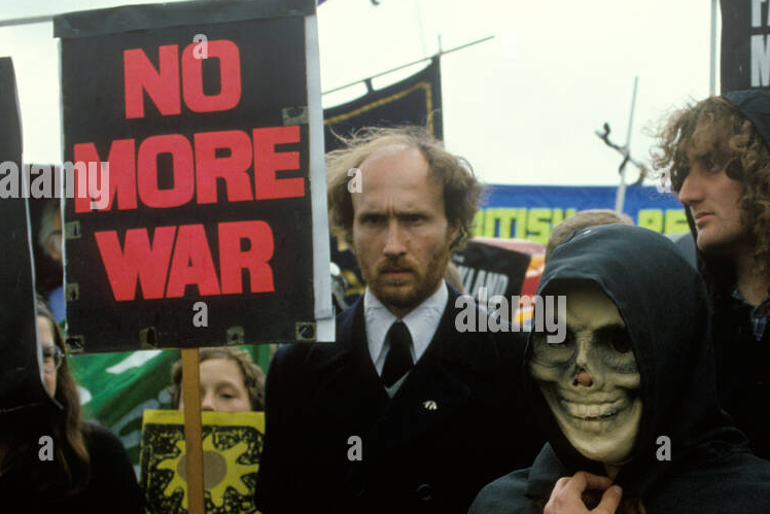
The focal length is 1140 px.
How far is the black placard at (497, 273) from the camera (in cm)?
462.5
